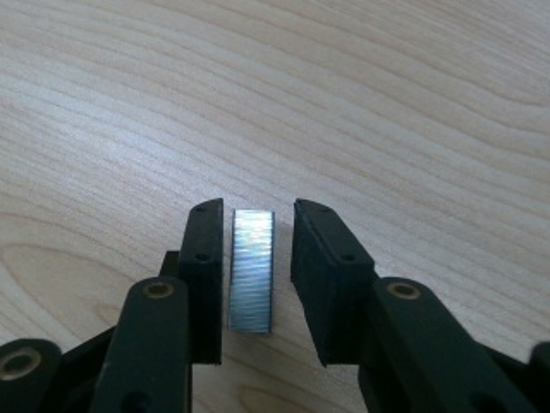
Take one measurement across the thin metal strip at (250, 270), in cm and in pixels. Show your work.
Real size ≈ 1.1 cm
Endpoints: (233, 270), (273, 272)
Size in pixels = sqrt((273 - 233)^2 + (272 - 270)^2) = 40 px
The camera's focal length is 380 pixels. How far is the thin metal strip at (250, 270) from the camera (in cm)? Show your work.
Depth = focal length * real size / size in pixels = 380 * 1.1 / 40 = 10.5 cm
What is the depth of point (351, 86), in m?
0.13
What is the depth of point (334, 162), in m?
0.12
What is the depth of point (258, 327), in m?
0.11
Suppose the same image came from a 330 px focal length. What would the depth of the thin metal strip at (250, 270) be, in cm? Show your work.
Depth = focal length * real size / size in pixels = 330 * 1.1 / 40 = 9.1 cm
